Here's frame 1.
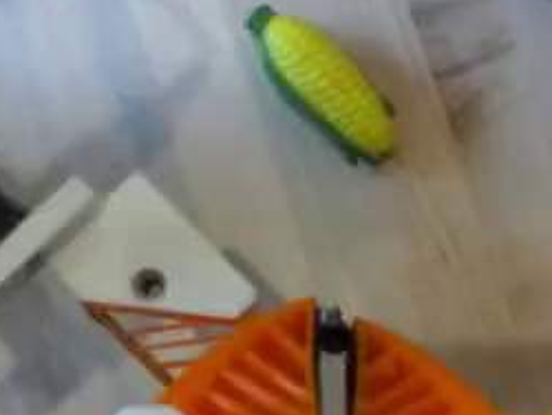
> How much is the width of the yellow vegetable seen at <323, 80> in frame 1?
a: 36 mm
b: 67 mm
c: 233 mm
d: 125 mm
a
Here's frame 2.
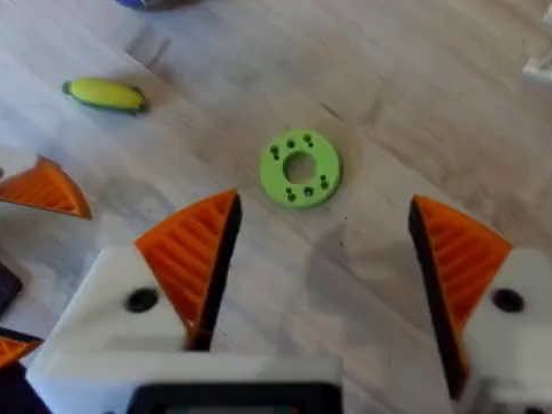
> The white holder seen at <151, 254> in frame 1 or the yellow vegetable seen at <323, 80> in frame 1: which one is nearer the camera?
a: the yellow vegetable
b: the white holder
b
